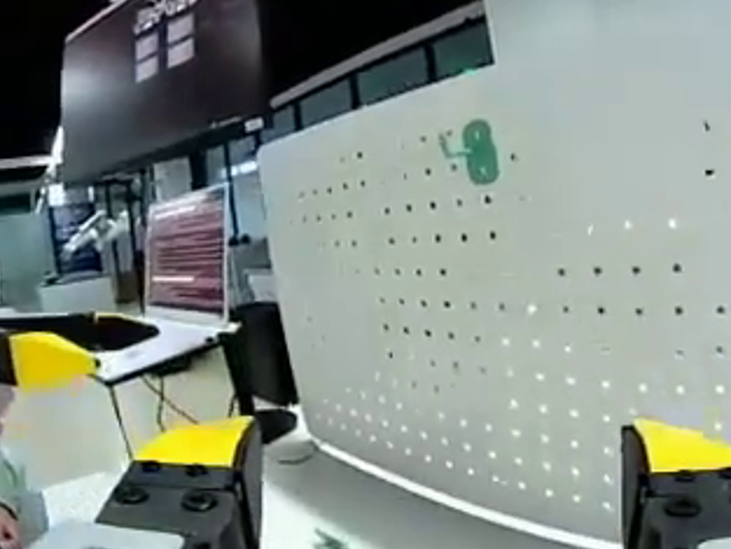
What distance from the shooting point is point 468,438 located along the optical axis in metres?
0.396

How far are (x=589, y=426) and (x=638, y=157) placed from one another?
18.4 centimetres

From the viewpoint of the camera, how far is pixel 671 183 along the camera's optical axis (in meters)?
0.231

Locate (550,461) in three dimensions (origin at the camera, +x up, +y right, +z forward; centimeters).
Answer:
(-14.6, 13.3, 33.8)

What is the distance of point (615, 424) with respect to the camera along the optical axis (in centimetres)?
28.9

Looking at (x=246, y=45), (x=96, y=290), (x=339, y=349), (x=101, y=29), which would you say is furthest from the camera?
(x=96, y=290)

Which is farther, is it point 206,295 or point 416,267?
point 206,295

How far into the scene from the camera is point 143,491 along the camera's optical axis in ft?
0.244

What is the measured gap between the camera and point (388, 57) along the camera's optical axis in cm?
413.0

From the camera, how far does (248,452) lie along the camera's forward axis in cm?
10.2

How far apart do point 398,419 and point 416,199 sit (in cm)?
21.4

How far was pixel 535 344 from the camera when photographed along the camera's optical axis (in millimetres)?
327

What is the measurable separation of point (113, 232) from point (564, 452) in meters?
4.668

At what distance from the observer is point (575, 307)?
11.66 inches

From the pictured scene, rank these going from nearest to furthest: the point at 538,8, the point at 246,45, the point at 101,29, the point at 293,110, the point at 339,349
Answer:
the point at 339,349 < the point at 246,45 < the point at 101,29 < the point at 538,8 < the point at 293,110

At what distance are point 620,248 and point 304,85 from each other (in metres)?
5.125

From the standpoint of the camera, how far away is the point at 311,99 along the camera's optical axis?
5.088m

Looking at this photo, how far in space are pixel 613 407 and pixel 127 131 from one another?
34.65 inches

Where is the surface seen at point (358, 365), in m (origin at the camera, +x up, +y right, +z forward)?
(-0.092, -0.008, 0.491)

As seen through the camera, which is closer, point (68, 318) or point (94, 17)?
point (68, 318)

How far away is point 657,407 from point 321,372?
366 millimetres

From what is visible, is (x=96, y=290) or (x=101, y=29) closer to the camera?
(x=101, y=29)

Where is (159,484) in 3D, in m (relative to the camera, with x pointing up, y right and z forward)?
(-0.039, -0.038, 0.078)
